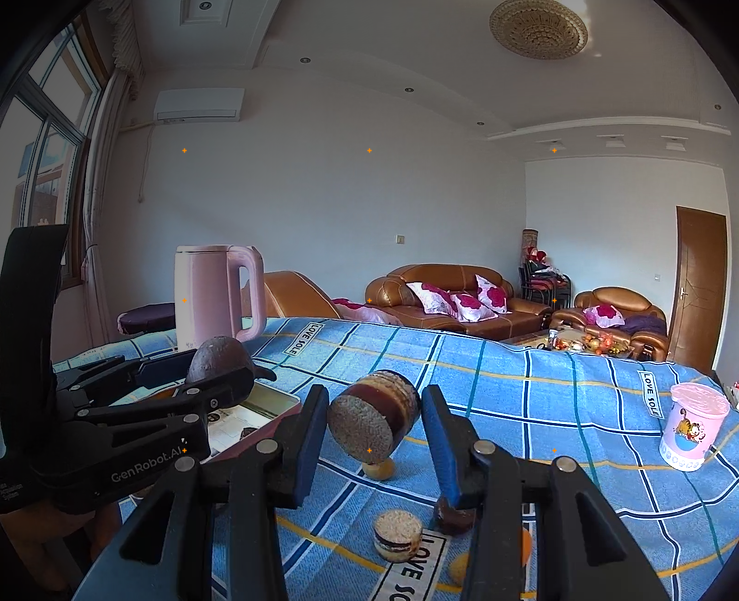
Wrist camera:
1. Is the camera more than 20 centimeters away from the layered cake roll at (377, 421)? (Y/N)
N
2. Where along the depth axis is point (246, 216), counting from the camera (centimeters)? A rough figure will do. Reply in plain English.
Depth: 208 centimeters.
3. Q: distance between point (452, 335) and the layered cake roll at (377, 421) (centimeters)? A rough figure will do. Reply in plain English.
It's about 39 centimeters.
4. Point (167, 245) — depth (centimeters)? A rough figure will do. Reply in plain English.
Around 179 centimeters.
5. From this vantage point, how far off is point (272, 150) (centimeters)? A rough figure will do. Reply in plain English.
Around 205 centimeters.
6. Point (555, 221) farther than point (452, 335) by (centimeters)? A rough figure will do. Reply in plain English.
Just about 305 centimeters.
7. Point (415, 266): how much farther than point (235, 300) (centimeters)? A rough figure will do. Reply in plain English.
238 centimeters more distance.
